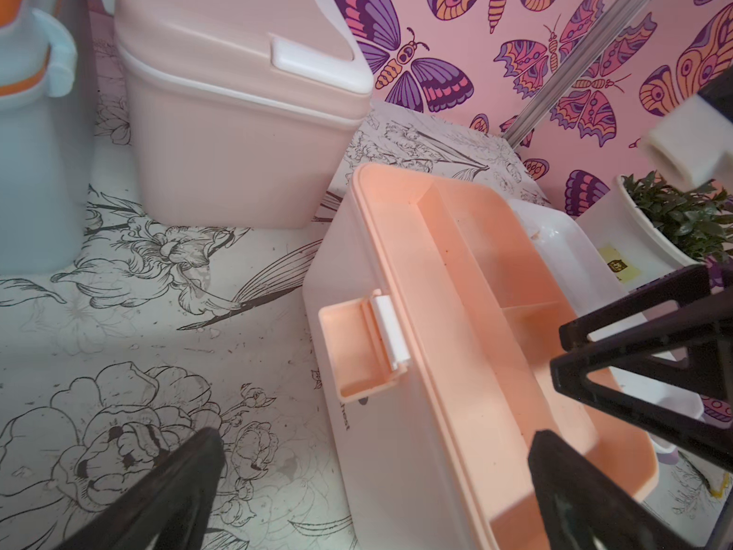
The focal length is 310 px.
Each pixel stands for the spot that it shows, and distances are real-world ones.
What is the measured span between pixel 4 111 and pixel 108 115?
0.683 feet

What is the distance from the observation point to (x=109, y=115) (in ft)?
0.968

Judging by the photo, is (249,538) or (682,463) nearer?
(249,538)

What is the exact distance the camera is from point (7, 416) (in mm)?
174

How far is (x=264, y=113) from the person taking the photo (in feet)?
0.638

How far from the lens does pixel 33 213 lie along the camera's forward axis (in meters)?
0.170

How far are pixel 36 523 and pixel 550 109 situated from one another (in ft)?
3.137

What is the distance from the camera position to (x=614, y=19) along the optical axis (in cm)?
59.5

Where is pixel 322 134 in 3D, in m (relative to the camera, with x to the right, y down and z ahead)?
(-0.031, -0.093, 0.223)

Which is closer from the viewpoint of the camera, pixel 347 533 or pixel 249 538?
pixel 249 538

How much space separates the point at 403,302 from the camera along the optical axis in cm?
16.1

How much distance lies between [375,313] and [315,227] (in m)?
0.200

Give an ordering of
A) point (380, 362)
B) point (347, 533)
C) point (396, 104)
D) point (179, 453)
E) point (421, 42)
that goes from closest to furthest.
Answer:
point (179, 453)
point (380, 362)
point (347, 533)
point (421, 42)
point (396, 104)

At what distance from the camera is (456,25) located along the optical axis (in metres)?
0.529

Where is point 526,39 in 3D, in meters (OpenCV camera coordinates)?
(0.314, -0.431, 0.594)

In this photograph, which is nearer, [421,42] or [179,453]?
[179,453]

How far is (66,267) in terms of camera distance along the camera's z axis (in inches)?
8.66

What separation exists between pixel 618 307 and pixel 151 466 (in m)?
0.285

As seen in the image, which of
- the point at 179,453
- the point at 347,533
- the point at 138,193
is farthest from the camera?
the point at 138,193

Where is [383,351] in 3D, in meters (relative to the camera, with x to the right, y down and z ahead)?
(0.008, 0.035, 0.154)

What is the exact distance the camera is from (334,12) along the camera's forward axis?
0.832 feet

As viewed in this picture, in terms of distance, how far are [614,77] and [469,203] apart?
640mm

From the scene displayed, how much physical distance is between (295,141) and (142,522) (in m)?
0.205
